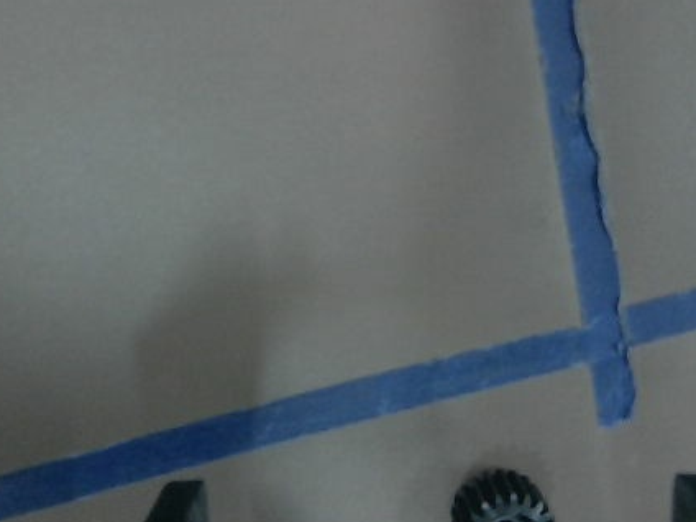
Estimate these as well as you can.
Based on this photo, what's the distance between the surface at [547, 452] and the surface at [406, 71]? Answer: 0.093m
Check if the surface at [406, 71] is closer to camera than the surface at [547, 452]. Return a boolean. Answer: true
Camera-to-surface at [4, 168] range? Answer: 0.152m
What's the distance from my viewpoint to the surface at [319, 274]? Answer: 0.163m
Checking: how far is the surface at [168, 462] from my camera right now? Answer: 0.170m
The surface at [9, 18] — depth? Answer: 0.145m
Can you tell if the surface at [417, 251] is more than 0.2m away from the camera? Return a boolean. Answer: false
